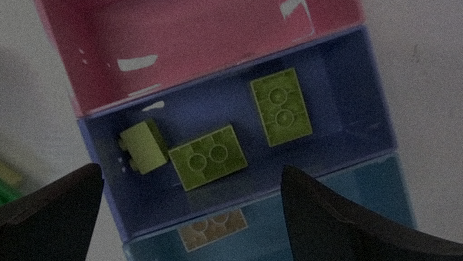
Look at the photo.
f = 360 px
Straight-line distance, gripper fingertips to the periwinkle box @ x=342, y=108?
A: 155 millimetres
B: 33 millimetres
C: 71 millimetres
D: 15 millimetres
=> A
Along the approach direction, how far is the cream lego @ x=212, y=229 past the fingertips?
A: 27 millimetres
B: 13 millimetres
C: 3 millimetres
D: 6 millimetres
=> A
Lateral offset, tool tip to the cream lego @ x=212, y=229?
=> Right 12 millimetres
